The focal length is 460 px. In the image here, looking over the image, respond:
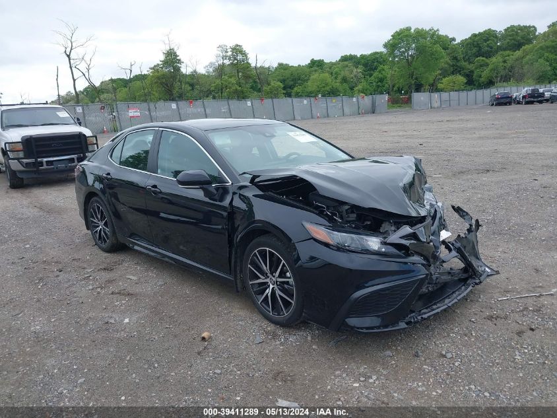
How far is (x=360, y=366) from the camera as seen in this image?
10.5ft

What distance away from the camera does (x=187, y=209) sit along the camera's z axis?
428 centimetres

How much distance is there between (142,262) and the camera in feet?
18.1

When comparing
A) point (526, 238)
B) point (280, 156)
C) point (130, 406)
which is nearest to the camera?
point (130, 406)

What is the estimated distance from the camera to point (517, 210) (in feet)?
21.8

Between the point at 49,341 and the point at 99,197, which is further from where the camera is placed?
the point at 99,197

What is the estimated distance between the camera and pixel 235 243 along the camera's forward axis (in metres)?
3.87

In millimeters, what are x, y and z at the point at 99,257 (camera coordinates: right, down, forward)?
(-2227, 607, 5752)

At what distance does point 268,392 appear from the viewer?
9.80 ft

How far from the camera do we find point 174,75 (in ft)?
172

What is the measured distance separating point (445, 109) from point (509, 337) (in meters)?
54.6

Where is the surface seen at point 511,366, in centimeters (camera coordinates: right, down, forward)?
(155, 104, 308)

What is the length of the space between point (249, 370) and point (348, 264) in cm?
102

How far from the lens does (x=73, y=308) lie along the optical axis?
4.38 metres

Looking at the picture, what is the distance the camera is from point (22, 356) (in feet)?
11.8

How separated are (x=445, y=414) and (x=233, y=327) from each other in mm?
1776

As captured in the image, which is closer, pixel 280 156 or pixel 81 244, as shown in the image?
pixel 280 156

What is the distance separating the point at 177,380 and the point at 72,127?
10507 mm

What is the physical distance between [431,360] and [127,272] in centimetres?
344

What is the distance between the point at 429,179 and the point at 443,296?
613 cm

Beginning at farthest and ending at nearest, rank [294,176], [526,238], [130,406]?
[526,238] > [294,176] > [130,406]

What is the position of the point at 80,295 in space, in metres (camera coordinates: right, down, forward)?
(-1.99, 0.87, 4.66)

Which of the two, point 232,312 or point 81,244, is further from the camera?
point 81,244
